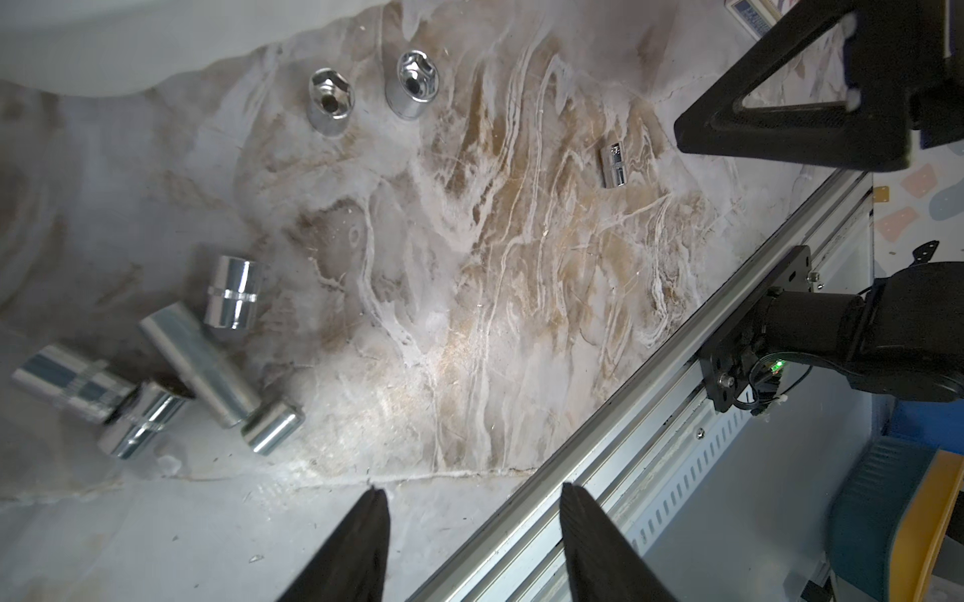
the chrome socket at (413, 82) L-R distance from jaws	2.8cm to the left
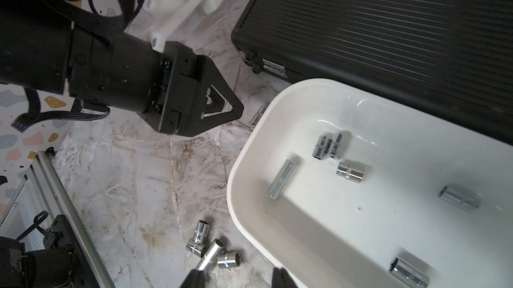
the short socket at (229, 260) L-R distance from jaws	1.3cm to the left
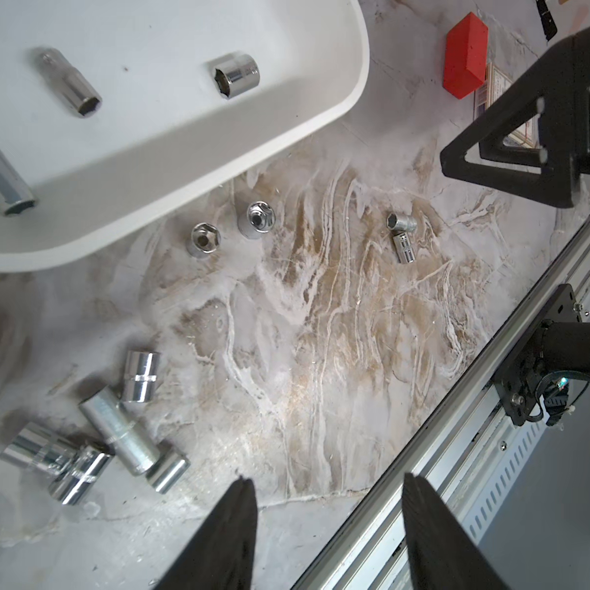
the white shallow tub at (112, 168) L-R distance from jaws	12.2cm to the left
